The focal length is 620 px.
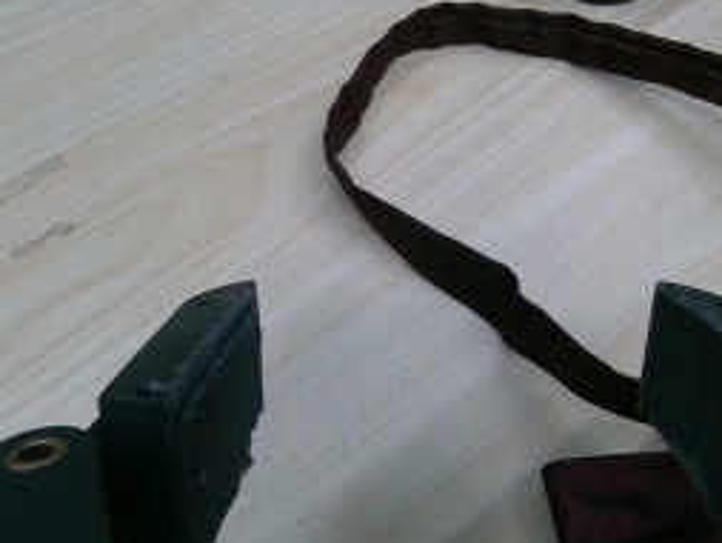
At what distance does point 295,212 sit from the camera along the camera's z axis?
17.2cm

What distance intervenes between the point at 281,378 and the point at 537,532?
66 mm

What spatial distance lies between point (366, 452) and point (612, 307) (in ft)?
0.223

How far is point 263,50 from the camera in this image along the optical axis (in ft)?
0.686

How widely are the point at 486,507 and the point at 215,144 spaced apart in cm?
12.8

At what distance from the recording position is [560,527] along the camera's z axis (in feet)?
0.398

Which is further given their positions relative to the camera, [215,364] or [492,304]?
[492,304]

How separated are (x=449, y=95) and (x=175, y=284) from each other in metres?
0.097

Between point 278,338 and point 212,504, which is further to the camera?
point 278,338

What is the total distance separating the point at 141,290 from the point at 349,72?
93 mm

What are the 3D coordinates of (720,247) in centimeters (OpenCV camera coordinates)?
(9.1, -0.6, 15.1)

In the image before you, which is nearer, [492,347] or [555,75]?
[492,347]

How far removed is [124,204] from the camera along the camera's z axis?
0.181m

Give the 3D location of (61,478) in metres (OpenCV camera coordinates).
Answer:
(-0.030, 0.021, 0.064)

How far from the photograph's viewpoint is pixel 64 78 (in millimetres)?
213

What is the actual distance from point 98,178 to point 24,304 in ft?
0.140

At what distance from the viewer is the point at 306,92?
0.196m

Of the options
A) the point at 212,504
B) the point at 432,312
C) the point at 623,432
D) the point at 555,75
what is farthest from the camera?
the point at 555,75

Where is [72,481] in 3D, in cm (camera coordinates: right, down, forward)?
(-2.9, 2.1, 6.3)

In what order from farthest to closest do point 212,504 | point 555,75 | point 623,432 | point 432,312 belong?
point 555,75
point 432,312
point 623,432
point 212,504

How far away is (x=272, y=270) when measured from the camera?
0.537 feet

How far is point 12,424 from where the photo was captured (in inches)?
5.90

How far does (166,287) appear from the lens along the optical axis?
0.165m
